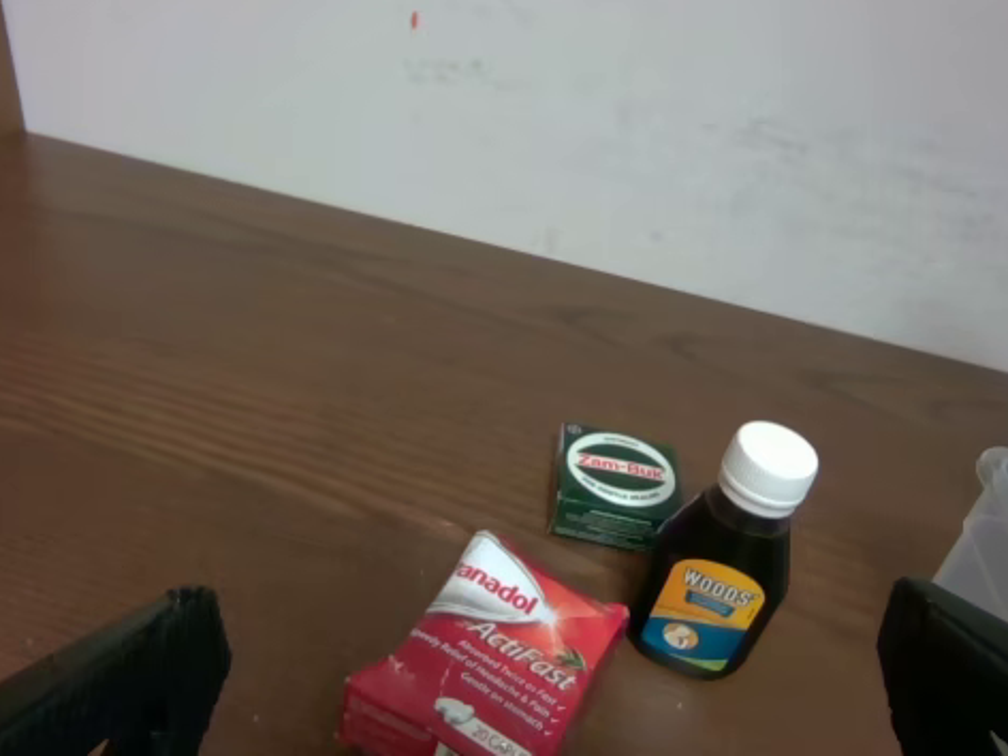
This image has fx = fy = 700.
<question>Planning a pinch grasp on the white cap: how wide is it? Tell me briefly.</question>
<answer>2.8 cm wide.</answer>
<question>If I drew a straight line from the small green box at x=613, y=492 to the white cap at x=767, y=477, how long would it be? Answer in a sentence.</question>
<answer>They're about 11.4 cm apart.</answer>
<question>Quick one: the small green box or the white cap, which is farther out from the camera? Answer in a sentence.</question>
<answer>I think the small green box.</answer>
